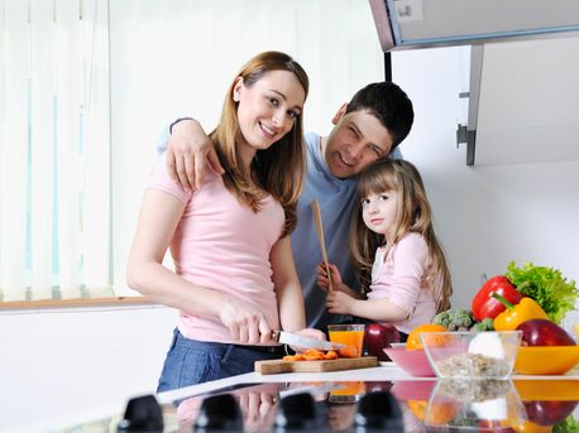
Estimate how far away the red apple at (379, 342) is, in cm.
139.6
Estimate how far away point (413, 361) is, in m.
0.968
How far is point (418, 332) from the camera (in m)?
1.112
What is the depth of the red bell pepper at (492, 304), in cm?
136.0
